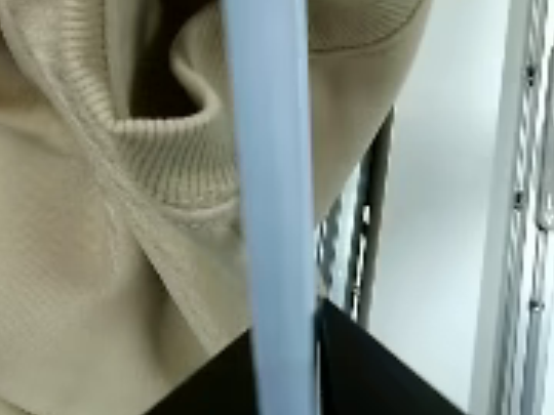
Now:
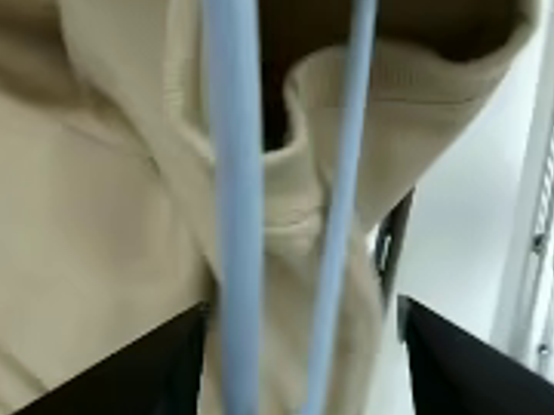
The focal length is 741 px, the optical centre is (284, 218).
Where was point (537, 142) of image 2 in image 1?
[510, 99]
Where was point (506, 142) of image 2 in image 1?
[478, 102]
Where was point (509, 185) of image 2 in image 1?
[485, 145]
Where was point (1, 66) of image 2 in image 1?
out of view
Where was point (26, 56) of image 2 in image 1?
out of view
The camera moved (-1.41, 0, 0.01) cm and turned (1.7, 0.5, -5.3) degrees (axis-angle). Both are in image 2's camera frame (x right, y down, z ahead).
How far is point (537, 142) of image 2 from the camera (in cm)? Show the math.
In image 1: (510, 99)
Lens distortion: small
Without the rotation = (510, 99) rotated by (-1.7, -0.5, 5.3) degrees = (511, 143)
Parallax in x = 511 − 537 = -26 px
Pixels from centre = 511 − 284 = 227 px
Depth = (focal length × move right − pixels from centre × move ahead) ÷ parallax = (741 × (-1.41) − 227 × 0.01) ÷ (-26) = (-1044.81 − 2.27) ÷ (-26) = -1047.08 ÷ (-26) = 40.3 cm
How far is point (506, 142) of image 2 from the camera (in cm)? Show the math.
In image 1: (478, 102)
Lens distortion: small
Without the rotation = (478, 102) rotated by (-1.7, -0.5, 5.3) degrees = (479, 143)
Parallax in x = 479 − 506 = -27 px
Pixels from centre = 479 − 284 = 195 px
Depth = (focal length × move right − pixels from centre × move ahead) ÷ parallax = (741 × (-1.41) − 195 × 0.01) ÷ (-27) = (-1044.81 − 1.95) ÷ (-27) = -1046.76 ÷ (-27) = 38.8 cm
